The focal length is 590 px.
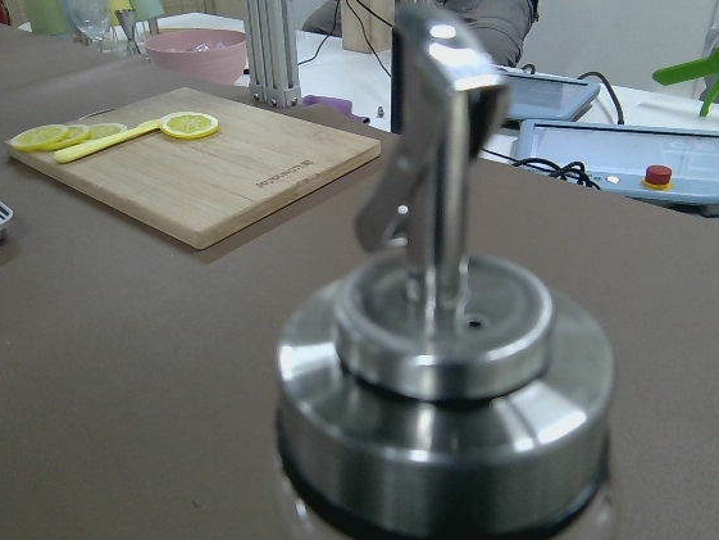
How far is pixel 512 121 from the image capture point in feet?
3.081

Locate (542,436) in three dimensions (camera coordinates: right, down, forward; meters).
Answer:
(0.047, 0.042, 0.150)

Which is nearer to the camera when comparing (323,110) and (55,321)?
(55,321)

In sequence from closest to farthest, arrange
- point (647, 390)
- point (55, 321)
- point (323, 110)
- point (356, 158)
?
point (647, 390), point (55, 321), point (356, 158), point (323, 110)

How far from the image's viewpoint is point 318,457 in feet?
0.522

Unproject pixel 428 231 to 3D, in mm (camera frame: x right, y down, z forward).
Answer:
(18, -10, 156)

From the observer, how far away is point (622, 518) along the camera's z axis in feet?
0.881

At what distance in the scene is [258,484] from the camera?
0.291 meters

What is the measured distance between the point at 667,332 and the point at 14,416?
389mm

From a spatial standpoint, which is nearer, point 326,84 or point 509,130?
point 509,130

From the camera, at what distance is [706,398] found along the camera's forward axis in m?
0.327

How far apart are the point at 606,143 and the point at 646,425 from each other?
0.604 m

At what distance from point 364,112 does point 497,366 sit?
0.942 meters

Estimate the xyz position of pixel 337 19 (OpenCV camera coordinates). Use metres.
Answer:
(-0.058, -0.665, 1.562)

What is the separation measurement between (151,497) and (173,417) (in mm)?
49

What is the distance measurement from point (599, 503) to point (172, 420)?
221mm

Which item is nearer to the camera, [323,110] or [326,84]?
[323,110]

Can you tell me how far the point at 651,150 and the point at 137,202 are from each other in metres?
0.662

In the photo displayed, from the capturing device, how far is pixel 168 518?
277mm

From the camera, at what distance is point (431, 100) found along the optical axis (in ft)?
0.462

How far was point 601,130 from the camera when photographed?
0.860 meters

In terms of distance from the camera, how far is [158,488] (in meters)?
0.291

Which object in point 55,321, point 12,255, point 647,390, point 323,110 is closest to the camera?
point 647,390
